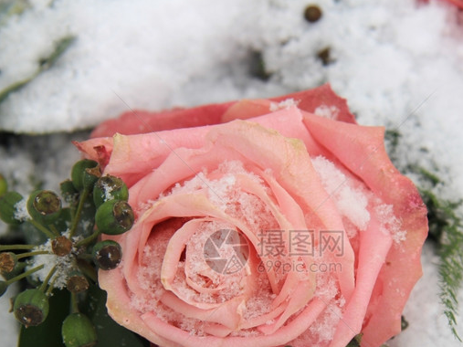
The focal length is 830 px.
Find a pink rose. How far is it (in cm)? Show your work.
Position in the image: (260, 236)
Endpoints: (79, 148), (419, 268)
Apparent size = √((419 - 79)² + (268 - 148)²) = 361 px
True size ≈ 7.2 cm
Distance = focal length · true size / apparent size = 830 · 7.2 / 361 = 16.6 cm
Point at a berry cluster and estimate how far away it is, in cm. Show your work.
Position in the image: (57, 246)
Endpoints: (26, 326), (90, 162)
Apparent size = √((90 - 26)² + (326 - 162)²) = 176 px
True size ≈ 3.7 cm
Distance = focal length · true size / apparent size = 830 · 3.7 / 176 = 17.4 cm
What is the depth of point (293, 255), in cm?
15.9
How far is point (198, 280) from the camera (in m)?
0.163
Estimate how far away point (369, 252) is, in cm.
16.9
